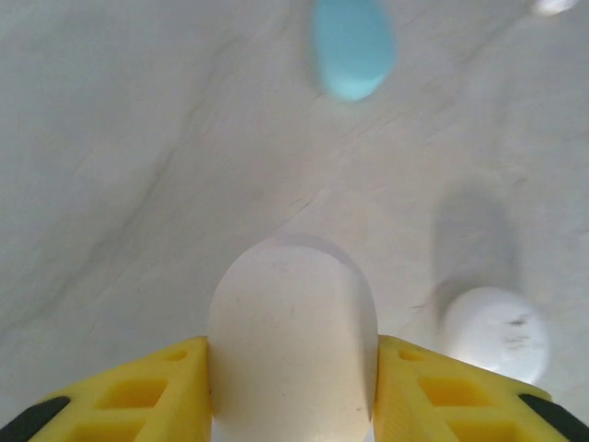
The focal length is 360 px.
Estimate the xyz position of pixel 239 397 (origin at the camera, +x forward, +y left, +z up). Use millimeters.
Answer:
(81, 11, -40)

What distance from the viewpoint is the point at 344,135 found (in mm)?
202

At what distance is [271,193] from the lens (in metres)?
0.191

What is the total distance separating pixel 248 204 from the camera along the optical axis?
0.617 feet

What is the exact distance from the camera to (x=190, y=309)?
17.4 cm

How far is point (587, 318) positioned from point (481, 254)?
0.068m

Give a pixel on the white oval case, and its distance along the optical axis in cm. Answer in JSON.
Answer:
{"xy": [293, 304], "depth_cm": 8.1}

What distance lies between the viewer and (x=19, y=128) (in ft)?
0.600

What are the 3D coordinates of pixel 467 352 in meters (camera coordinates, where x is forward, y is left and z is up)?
(0.167, -0.083, -0.061)

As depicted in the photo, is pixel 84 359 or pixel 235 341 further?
pixel 84 359

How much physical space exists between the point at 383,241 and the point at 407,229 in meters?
0.015

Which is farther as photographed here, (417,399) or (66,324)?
(66,324)

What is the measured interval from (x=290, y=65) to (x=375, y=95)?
52 millimetres

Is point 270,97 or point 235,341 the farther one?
point 270,97

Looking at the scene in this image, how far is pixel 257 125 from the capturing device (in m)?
0.198

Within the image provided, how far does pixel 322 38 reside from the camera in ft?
0.611

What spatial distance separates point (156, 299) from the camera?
0.173 m

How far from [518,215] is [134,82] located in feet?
0.745
